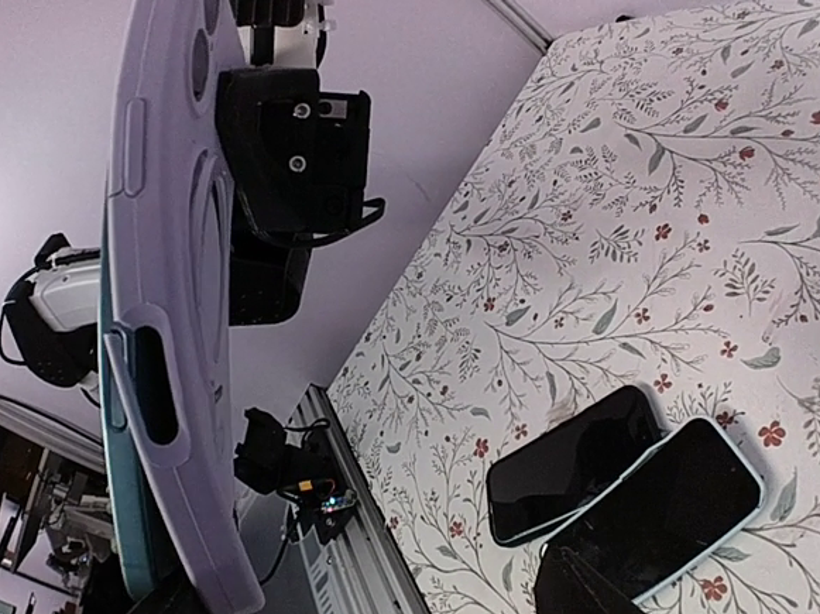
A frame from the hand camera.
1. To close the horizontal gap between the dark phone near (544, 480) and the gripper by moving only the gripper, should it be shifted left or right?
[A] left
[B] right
B
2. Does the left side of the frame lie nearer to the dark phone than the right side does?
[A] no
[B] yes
A
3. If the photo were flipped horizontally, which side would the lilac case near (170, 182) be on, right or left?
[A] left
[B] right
B
